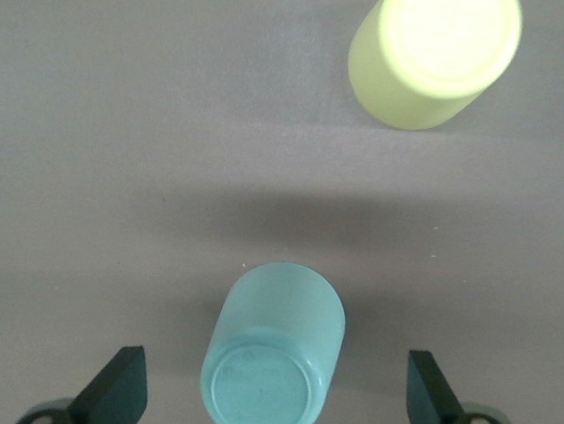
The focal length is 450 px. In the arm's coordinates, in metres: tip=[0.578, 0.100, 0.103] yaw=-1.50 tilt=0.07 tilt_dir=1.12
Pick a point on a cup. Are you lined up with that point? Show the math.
Cup: pixel (273, 364)
Going straight down, the gripper lands at: (290, 324)
Gap right in the picture ≈ -0.006 m
Gap up in the picture ≈ -0.013 m
Picture right, in the arm's axes = (cos(yaw), sin(yaw)) = (cos(-1.50), sin(-1.50)) = (0.071, -0.997)
Picture up, in the arm's axes = (-sin(yaw), cos(yaw)) = (0.997, 0.071)
Move = gap right × picture right + gap up × picture up = -0.006 × (0.071, -0.997) + (-0.013) × (0.997, 0.071) = (-0.013, 0.005) m
Target = tip + move = (0.578, 0.100) + (-0.013, 0.005) = (0.565, 0.105) m
Distance to move = √((-0.013)² + 0.005²) = 0.014 m
Lined up (within 0.02 m)? 0.014 < 0.02, so yes
